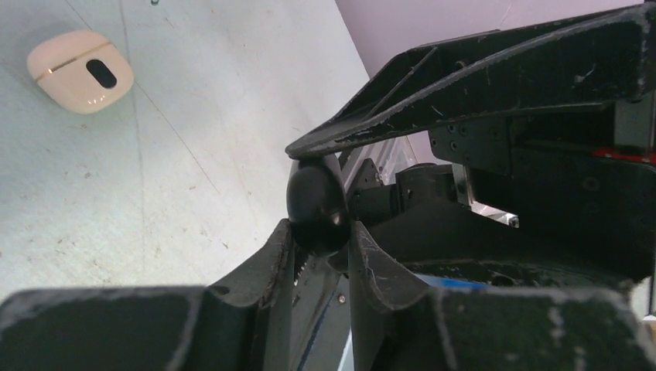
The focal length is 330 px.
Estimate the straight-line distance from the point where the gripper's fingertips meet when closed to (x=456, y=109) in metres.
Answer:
0.073

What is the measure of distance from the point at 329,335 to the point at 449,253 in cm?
28.1

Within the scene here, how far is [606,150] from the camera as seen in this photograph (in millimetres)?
113

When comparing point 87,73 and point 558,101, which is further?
point 87,73

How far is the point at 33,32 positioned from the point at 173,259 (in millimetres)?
170

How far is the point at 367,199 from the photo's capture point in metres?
0.454

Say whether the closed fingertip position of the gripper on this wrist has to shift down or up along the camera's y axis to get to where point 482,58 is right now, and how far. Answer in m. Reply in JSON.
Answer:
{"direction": "up", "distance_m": 0.067}

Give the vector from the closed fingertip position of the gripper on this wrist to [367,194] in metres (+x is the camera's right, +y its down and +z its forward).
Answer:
(0.054, -0.006, 0.311)

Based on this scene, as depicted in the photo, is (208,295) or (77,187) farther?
(77,187)

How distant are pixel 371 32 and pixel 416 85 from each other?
54.6 cm

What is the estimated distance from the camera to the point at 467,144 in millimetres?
160

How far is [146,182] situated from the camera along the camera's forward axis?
24.4cm

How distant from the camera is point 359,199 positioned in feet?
1.519

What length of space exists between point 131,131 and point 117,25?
81 millimetres

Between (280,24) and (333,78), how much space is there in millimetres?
121

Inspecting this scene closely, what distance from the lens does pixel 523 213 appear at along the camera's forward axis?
0.146 meters

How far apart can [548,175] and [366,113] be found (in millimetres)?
76

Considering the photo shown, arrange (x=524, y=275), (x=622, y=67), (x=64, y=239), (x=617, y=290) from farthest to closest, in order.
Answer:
(x=64, y=239)
(x=524, y=275)
(x=617, y=290)
(x=622, y=67)

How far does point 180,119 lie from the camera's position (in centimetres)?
27.7

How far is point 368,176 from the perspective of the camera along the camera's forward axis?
0.529m

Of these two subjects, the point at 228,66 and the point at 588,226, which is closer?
the point at 588,226

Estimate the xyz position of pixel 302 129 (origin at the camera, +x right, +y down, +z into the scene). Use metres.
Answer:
(-0.036, -0.072, 0.421)

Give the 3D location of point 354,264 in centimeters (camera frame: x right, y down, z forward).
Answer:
(0.8, 2.5, 10.7)

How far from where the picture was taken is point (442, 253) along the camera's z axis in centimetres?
14.9

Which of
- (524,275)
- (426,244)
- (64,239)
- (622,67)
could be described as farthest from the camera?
(64,239)

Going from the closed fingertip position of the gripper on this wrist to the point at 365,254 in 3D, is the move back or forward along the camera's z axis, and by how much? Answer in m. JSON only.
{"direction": "back", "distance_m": 0.048}

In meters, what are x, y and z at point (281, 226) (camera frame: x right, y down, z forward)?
(-0.019, 0.016, 0.133)
